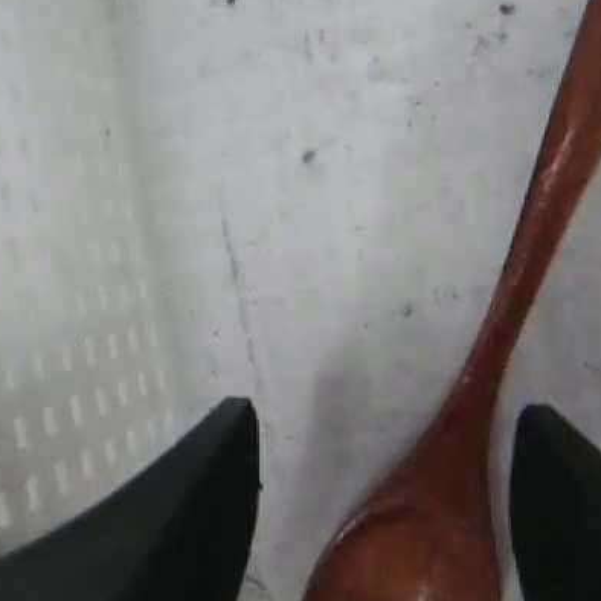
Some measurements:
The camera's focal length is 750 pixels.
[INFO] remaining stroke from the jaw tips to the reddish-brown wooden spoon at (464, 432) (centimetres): 3
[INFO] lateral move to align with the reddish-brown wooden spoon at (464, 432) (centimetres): 2 right
